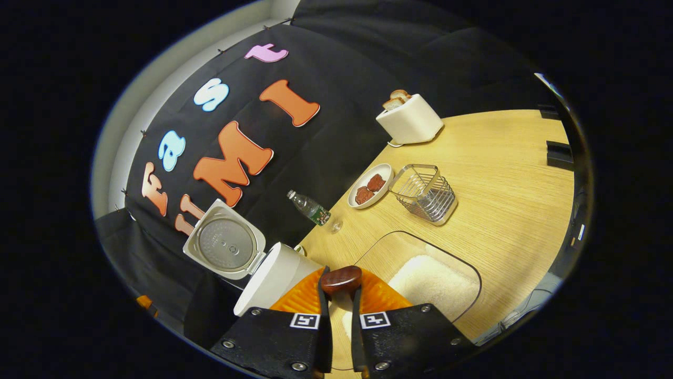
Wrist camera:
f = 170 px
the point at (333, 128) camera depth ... 75.3 centimetres.
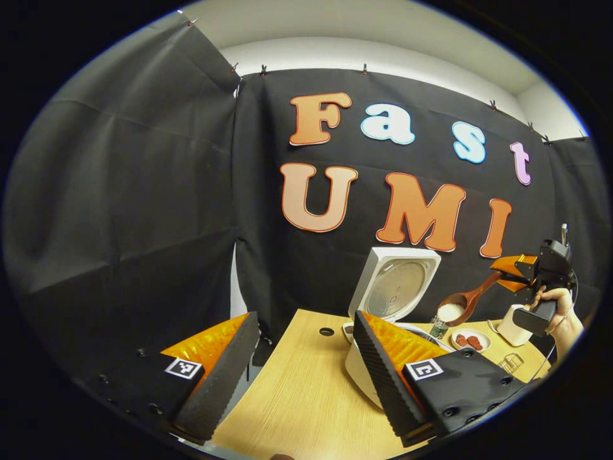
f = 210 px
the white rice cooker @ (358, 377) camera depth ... 36.7 centimetres.
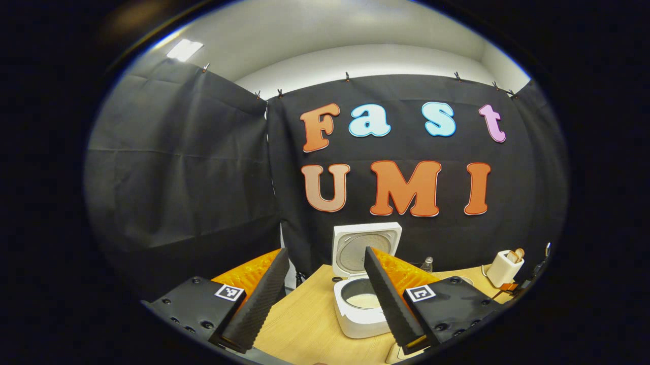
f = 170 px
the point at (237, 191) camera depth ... 81.5 centimetres.
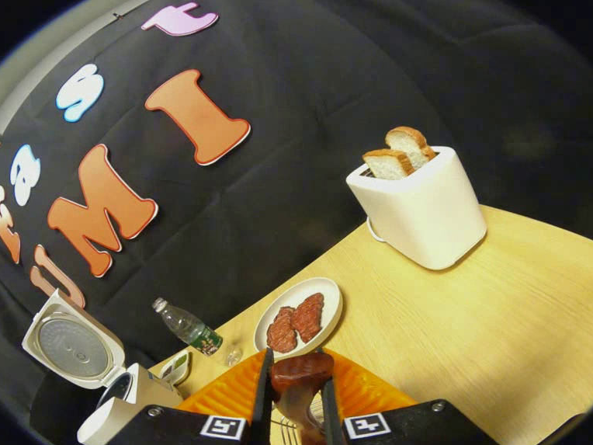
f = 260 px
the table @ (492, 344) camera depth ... 17.6 centimetres.
